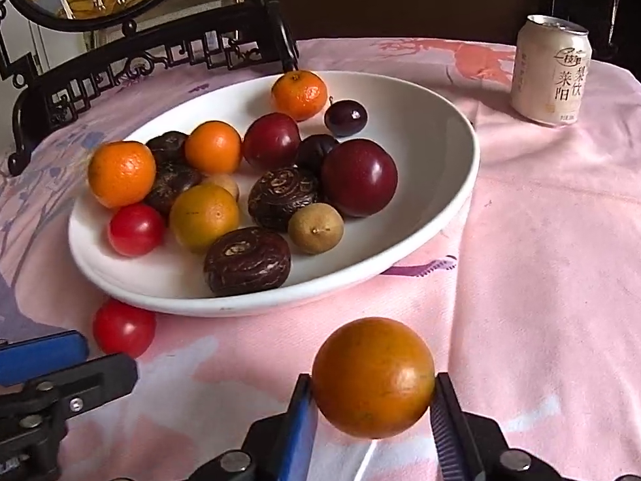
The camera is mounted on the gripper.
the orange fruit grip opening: 0.035 metres
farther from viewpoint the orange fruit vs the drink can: the drink can
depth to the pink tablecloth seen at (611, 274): 0.188 metres
